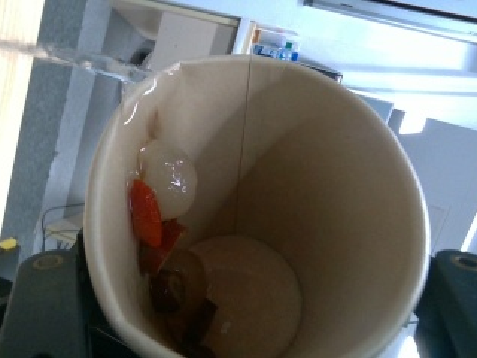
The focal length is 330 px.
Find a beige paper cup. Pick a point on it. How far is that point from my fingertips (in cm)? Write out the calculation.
Where the fingertips would meet: pixel (235, 197), depth ≈ 11.2 cm
Beige paper cup: pixel (307, 187), depth ≈ 12.0 cm
Ahead = object depth - fingertip depth = 12.0 - 11.2 = 0.8 cm
Right of the fingertips ≈ 2.8 cm
Down from the fingertips ≈ -0.3 cm
Total distance = √(ahead² + right² + down²) = √(0.8² + 2.8² + (-0.3)²) = 2.9 cm
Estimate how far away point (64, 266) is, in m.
0.068
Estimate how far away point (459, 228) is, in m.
2.109
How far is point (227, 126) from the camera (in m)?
0.119
